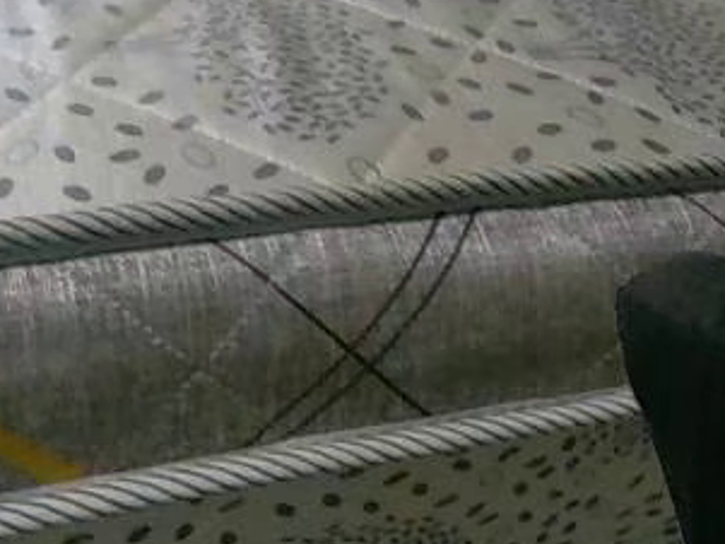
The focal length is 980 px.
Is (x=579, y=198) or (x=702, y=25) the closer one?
(x=579, y=198)

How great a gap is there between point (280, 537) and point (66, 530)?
0.067m

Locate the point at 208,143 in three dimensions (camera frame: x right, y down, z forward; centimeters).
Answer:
(-4.5, -3.8, 28.4)

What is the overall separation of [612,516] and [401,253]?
153mm

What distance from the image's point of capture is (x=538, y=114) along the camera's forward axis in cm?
32.7

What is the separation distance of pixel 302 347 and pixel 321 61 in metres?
0.108

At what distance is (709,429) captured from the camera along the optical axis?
3.59 inches

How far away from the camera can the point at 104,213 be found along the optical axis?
0.251 m

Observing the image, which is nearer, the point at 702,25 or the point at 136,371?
the point at 136,371

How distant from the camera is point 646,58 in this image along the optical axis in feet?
1.207

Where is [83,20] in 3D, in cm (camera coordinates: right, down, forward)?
(-9.4, -8.5, 32.1)

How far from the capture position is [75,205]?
254 mm

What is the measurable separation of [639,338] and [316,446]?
18.5 cm

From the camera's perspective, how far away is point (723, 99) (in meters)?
0.357

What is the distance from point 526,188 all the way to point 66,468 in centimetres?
15.2

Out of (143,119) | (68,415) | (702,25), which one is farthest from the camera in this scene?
(702,25)

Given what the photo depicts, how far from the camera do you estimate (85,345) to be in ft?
0.795

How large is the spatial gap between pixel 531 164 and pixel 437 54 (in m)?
0.063

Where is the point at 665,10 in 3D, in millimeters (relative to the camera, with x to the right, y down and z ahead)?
(117, -103, 400)

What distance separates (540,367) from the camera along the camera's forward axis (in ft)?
1.010

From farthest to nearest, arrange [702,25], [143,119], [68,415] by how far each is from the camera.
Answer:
[702,25] → [143,119] → [68,415]

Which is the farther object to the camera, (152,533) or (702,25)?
(702,25)

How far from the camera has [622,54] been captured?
1.206ft
